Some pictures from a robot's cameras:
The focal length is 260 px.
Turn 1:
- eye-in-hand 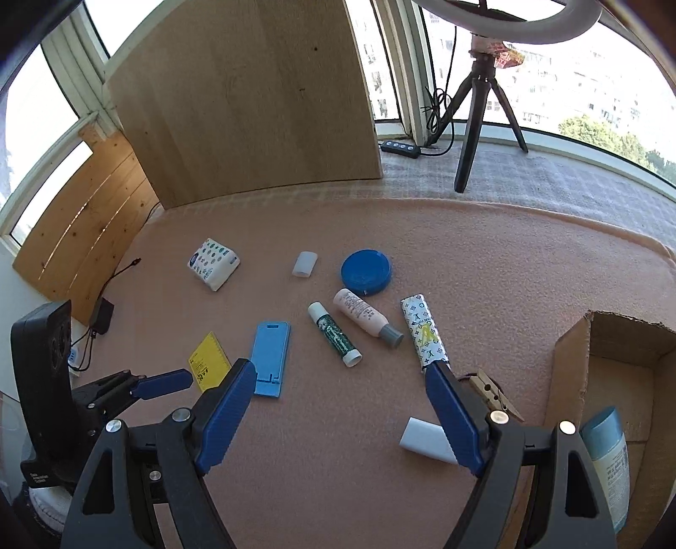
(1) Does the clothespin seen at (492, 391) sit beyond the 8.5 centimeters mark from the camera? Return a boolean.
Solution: true
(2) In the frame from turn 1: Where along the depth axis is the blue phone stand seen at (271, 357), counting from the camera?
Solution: 24.4 centimeters
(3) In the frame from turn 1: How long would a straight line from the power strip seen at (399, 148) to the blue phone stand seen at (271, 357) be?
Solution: 36.2 centimeters
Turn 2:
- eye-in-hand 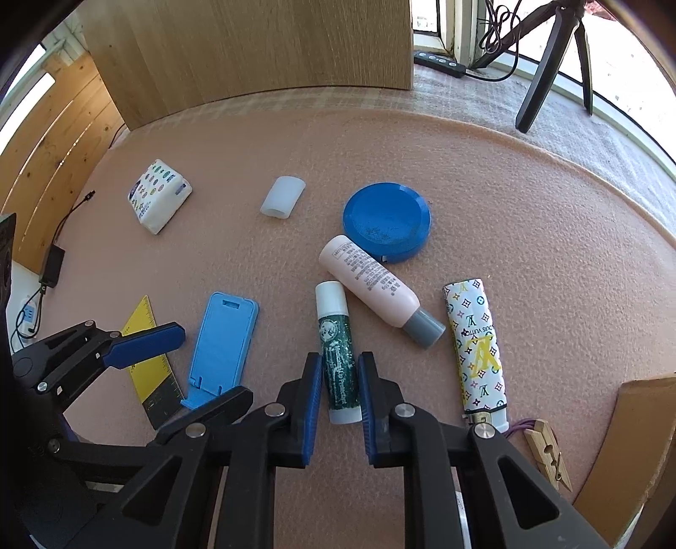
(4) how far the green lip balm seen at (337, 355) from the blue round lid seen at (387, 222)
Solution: 7.5 centimeters
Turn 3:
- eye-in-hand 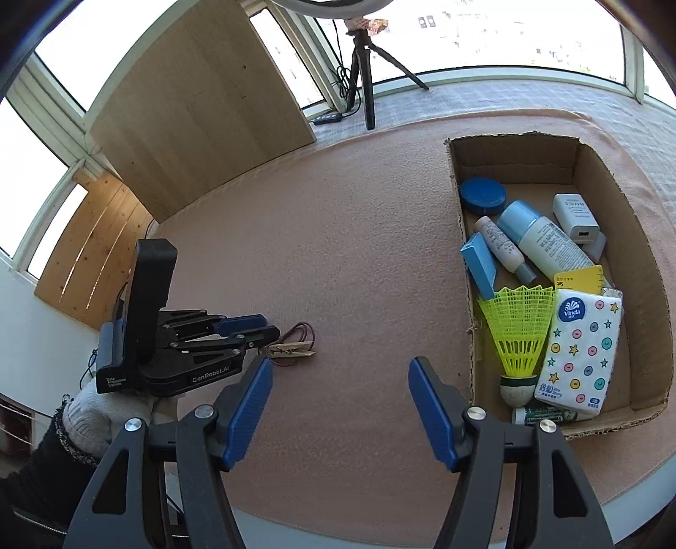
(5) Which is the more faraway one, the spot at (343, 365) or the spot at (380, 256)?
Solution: the spot at (380, 256)
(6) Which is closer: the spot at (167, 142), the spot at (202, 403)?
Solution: the spot at (202, 403)
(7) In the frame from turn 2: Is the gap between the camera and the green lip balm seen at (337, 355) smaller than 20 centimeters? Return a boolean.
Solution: true
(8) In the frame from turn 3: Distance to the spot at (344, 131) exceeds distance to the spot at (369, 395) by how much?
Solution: 22.0 centimeters
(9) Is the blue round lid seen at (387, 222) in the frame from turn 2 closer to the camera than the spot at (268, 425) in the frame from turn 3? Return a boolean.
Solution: true
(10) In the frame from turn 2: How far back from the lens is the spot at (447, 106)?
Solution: 18.0 centimeters
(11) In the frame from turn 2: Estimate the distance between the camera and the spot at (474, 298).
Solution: 11.9 centimeters
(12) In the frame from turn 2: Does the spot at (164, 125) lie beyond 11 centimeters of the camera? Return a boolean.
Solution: true
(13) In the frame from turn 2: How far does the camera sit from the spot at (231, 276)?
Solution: 16.1 centimeters
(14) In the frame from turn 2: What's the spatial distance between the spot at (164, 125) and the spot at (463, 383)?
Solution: 49.3 centimeters
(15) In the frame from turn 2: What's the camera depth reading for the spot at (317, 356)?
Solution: 11.7 centimeters
